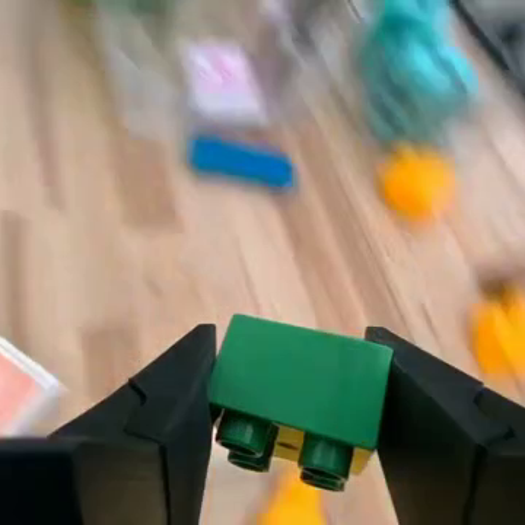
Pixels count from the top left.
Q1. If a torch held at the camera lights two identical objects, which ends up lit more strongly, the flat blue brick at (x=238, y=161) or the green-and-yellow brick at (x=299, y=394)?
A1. the green-and-yellow brick

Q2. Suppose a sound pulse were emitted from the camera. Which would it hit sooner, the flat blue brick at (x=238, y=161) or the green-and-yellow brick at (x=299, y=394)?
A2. the green-and-yellow brick

